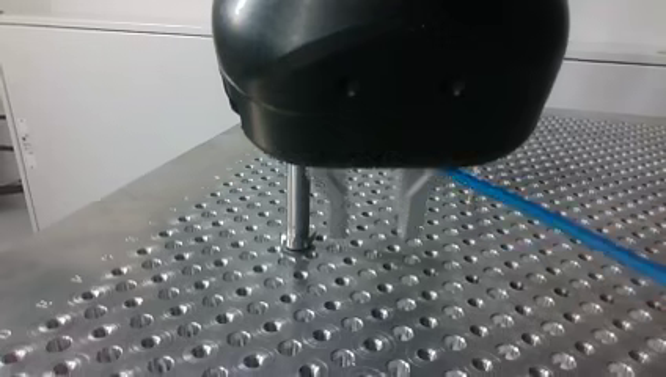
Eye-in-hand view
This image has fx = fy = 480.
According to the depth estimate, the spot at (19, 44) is 128.4 centimeters from the camera.
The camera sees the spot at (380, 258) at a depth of 24.3 centimeters.
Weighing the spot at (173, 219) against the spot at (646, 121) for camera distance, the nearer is the spot at (173, 219).
